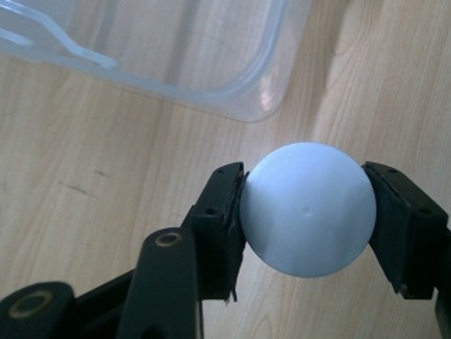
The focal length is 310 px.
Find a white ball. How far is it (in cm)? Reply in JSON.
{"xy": [307, 198], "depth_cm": 8.6}
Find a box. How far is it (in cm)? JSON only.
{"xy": [205, 52], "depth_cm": 25.2}
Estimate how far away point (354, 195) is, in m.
0.086
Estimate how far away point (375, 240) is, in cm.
9.1
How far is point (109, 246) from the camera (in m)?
0.263
